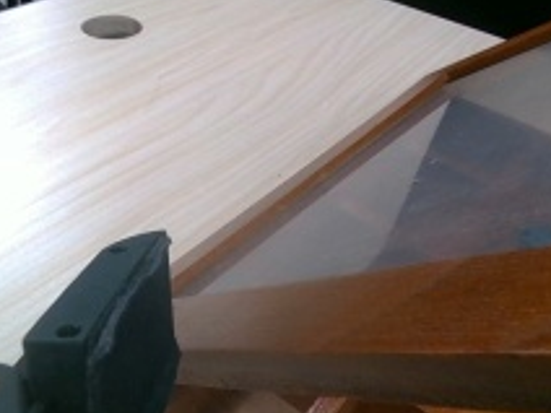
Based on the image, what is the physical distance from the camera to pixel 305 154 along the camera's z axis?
0.364m

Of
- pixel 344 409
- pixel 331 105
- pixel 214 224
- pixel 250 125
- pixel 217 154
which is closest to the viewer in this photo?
pixel 344 409

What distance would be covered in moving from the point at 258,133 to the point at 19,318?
0.191 metres

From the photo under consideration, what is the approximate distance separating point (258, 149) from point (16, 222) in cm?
14.9

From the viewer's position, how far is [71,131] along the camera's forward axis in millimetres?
364

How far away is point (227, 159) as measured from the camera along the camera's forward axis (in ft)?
1.160

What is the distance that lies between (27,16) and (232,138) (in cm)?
24.5

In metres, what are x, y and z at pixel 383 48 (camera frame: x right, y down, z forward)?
(0.095, -0.139, 0.501)

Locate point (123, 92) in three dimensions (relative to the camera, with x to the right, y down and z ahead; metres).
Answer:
(-0.107, -0.081, 0.407)

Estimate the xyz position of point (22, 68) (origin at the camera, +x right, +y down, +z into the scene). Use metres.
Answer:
(-0.185, -0.100, 0.420)

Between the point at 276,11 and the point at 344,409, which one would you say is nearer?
the point at 344,409

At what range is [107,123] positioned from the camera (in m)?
0.374

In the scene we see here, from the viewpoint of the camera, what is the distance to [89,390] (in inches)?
2.67

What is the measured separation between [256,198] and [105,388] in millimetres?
259

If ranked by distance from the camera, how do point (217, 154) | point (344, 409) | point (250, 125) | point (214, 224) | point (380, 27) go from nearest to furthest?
1. point (344, 409)
2. point (214, 224)
3. point (217, 154)
4. point (250, 125)
5. point (380, 27)

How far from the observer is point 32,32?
1.528 ft

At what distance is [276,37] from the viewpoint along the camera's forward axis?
49.8 cm

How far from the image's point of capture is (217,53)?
465mm

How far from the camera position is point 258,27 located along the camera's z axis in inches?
20.10

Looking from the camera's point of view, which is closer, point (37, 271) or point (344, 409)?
point (344, 409)

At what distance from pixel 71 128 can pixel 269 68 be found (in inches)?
6.42

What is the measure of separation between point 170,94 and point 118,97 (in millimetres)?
36
